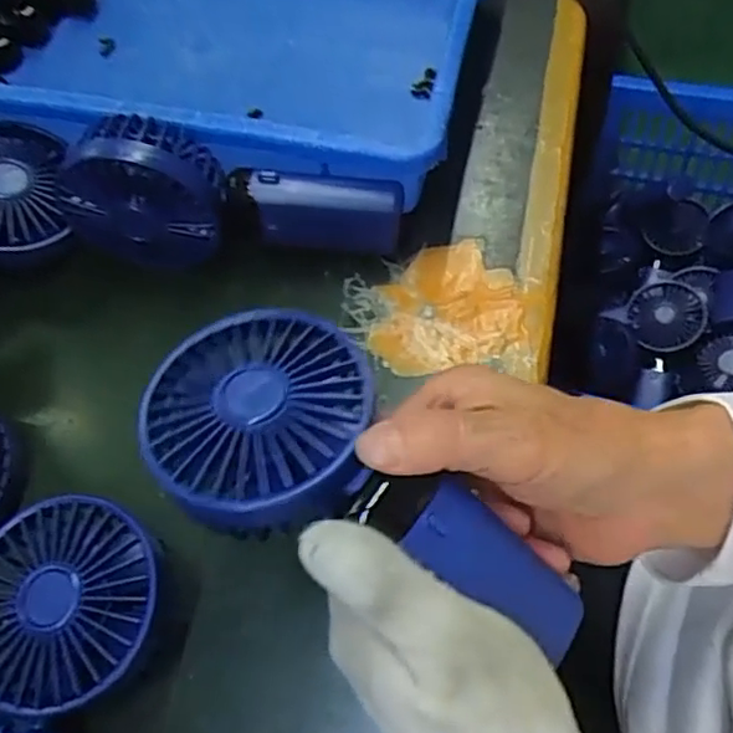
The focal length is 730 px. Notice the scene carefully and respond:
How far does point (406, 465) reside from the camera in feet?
0.82

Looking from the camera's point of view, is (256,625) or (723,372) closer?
(256,625)

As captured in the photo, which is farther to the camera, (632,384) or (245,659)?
(632,384)

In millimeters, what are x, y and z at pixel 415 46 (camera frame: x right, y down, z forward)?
(33, -216, 495)

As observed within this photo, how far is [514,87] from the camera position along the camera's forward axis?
0.47 metres

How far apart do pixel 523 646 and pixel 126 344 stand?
0.30 metres

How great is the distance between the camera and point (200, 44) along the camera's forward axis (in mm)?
507

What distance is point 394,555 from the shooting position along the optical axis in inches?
9.30

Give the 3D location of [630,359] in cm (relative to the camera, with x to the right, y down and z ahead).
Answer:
(30.8, -0.8, 85.7)

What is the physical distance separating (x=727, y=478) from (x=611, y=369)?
612mm

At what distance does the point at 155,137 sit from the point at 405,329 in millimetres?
171

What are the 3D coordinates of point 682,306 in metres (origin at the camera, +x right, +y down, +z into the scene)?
(0.370, -0.070, 0.858)

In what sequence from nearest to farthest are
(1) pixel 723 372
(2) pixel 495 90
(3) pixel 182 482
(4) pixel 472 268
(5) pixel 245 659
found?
1. (3) pixel 182 482
2. (5) pixel 245 659
3. (4) pixel 472 268
4. (2) pixel 495 90
5. (1) pixel 723 372

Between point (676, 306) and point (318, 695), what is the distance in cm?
70.3

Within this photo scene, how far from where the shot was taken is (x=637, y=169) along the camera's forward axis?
101.0cm

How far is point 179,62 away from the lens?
19.68 inches

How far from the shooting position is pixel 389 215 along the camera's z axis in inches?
15.49

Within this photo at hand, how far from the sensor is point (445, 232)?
0.52 metres

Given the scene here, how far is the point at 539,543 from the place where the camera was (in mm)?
281

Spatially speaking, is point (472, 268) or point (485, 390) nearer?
point (485, 390)

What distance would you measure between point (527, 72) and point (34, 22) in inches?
13.41

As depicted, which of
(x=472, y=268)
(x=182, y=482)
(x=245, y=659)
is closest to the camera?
(x=182, y=482)

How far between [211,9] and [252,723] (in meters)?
0.47
